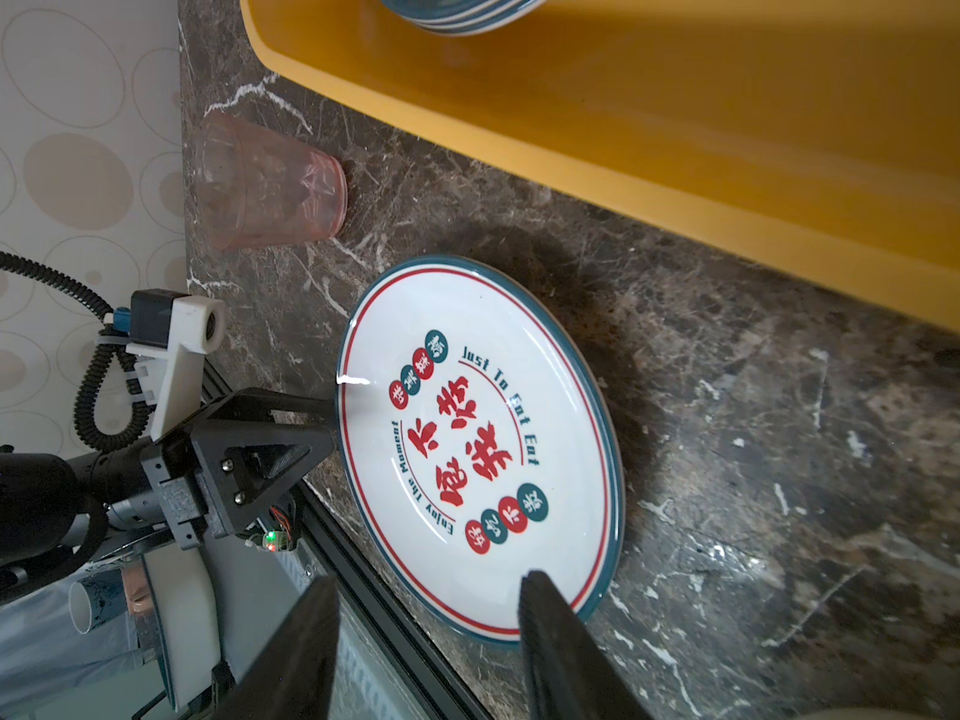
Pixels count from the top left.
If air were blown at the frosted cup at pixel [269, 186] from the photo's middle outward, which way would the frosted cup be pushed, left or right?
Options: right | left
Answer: left
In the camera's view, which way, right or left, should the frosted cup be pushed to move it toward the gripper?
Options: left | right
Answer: right
